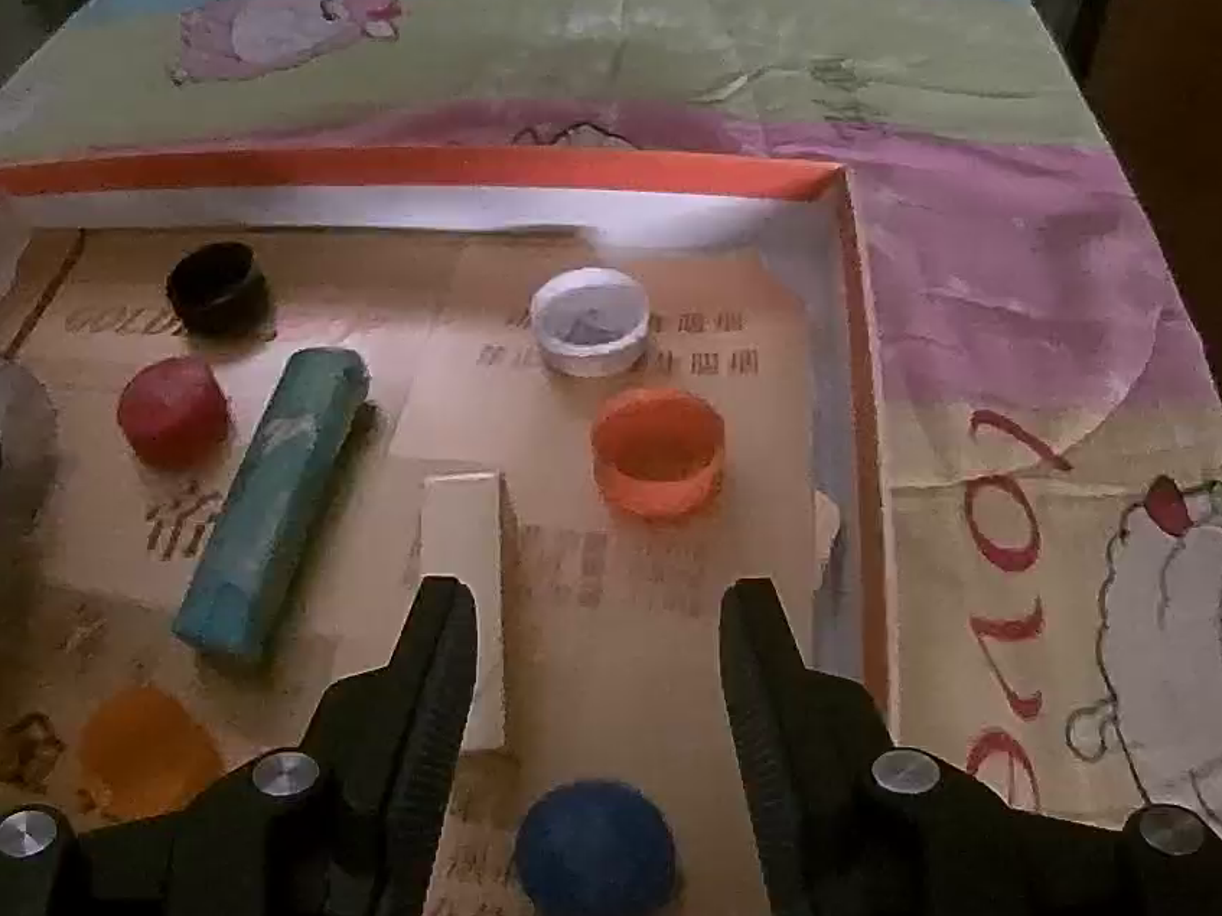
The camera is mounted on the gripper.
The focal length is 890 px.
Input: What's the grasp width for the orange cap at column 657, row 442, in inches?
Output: 1.1 in
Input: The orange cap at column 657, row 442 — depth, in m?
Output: 0.200 m
